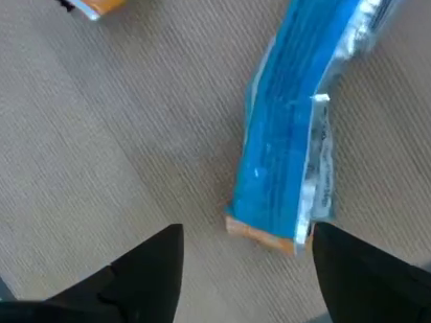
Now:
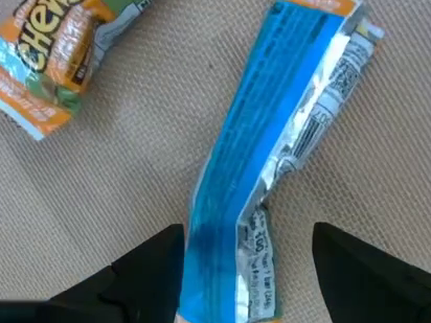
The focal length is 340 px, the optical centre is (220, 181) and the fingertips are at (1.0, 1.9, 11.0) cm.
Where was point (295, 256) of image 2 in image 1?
[355, 152]
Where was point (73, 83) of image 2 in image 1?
out of view
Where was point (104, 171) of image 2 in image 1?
[152, 68]
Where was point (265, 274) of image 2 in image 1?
[324, 168]
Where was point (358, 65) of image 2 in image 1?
out of view
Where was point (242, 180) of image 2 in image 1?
[319, 56]
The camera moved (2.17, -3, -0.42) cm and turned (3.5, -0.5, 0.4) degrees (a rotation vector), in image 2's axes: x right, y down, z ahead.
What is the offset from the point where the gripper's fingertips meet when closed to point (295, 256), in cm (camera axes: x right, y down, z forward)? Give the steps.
Match in image 1: (355, 152)
Lens distortion: small
Without the rotation = (355, 152) rotated by (-3.5, 0.5, -0.4) degrees = (358, 172)
Disparity in y = 172 - 256 = -84 px
Pixels from centre = 172 - 181 = -9 px
Depth = (focal length · move down - pixels from centre · move ahead) / disparity = (340 · (-3) - (-9) · (-0.42)) / (-84) = (-1020 - 3.78) / (-84) = -1023.78 / (-84) = 12.2 cm
Right of the camera = (x - centre x) · depth / focal length = (295 - 220) · 12.2 / 340 = 2.7 cm
Down from the camera = (y - centre y) · depth / focal length = (256 - 181) · 12.2 / 340 = 2.7 cm
From the fingertips = (right, down, depth) - fingertips = (2.7, 2.7, 12.2) - (1.0, 1.9, 11.0) = (1.7, 0.8, 1.2) cm
Would closing now pinch that exact spot? maybe
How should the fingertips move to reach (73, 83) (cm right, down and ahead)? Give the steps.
Match in image 1: out of view, so can't triangulate
Depth by eye ≈ 11.2 cm
Right of the camera = (x - centre x) · depth / focal length = (73 - 220) · 11.2 / 340 = -4.8 cm
Down from the camera = (y - centre y) · depth / focal length = (83 - 181) · 11.2 / 340 = -3.2 cm
From the fingertips = (right, down, depth) - fingertips = (-4.8, -3.2, 11.2) - (1.0, 1.9, 11.0) = (-5.8, -5.1, 0.2) cm
Would closing now pinch that exact spot? no
